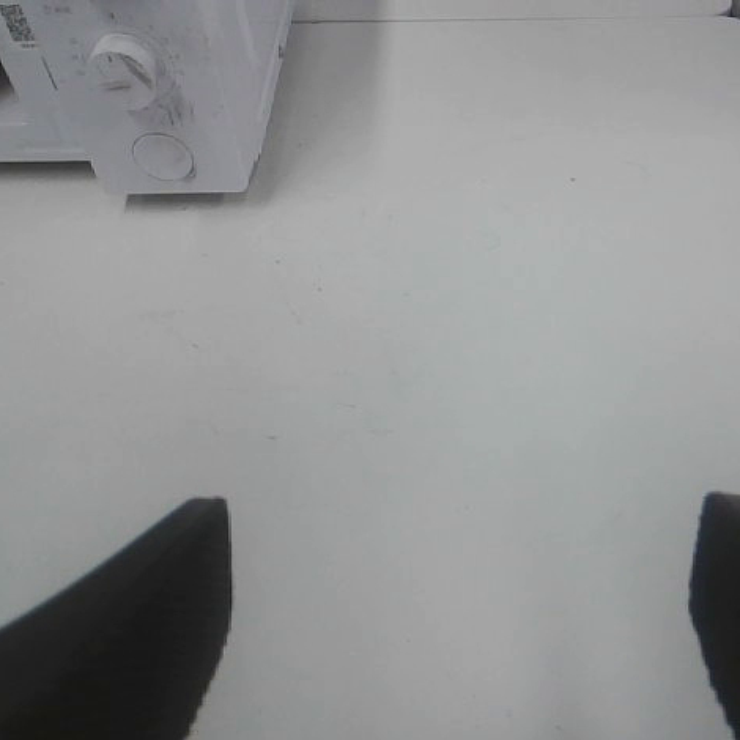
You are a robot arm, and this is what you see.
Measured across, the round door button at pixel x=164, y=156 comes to 0.04 m.
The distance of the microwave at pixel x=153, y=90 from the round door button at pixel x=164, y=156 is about 0.06 m.
